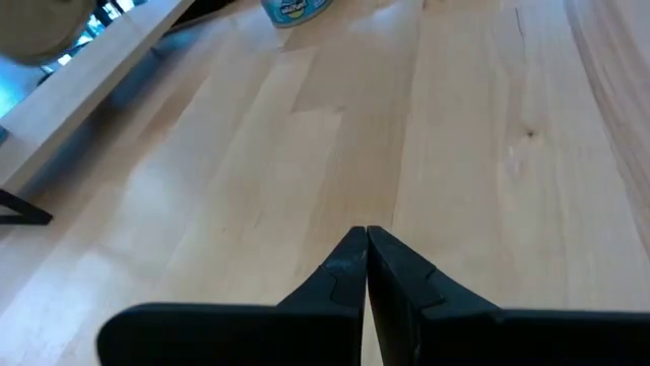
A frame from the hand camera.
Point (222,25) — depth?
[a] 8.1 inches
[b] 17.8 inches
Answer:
b
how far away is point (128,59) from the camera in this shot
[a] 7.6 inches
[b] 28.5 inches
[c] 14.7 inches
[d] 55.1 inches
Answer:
c
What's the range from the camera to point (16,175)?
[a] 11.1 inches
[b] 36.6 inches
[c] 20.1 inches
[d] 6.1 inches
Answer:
a
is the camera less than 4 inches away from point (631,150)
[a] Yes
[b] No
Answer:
b
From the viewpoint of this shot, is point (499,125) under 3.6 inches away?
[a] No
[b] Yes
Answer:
a
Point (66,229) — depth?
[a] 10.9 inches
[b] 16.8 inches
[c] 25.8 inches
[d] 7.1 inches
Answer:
a
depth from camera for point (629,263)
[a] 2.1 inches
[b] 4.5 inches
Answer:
b
